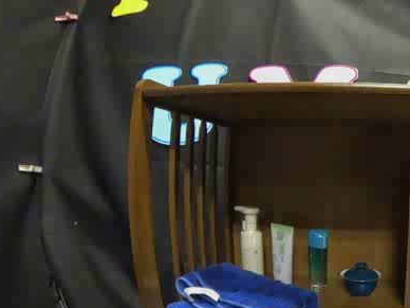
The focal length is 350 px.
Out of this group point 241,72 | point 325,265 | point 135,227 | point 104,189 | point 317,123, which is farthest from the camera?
point 104,189

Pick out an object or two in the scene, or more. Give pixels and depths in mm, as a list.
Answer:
- folded blue towel (231, 298): 460 mm
- small teal bottle (317, 256): 594 mm
- white pump bottle (249, 239): 651 mm
- dark blue lidded cup (359, 279): 523 mm

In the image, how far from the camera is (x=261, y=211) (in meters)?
0.743

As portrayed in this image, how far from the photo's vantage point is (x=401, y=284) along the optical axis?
553 mm

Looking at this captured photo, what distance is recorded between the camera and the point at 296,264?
0.689 metres

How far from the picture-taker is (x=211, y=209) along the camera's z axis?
26.57 inches

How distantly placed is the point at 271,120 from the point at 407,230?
33.6 cm

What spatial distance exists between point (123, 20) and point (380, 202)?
1.282 m

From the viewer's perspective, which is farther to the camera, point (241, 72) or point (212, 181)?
point (241, 72)

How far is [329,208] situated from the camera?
678 millimetres

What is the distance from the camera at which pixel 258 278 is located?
1.742 ft

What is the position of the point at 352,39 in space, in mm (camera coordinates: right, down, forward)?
(468, -461, 1055)

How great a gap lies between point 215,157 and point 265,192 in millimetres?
149

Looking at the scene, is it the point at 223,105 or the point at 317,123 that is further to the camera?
the point at 317,123

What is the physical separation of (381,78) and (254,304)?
0.931 m

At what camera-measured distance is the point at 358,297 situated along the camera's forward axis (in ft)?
1.748

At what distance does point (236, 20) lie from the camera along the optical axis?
120.7 cm

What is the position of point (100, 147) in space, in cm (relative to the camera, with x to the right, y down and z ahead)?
(-41.8, -3.2, 131.6)
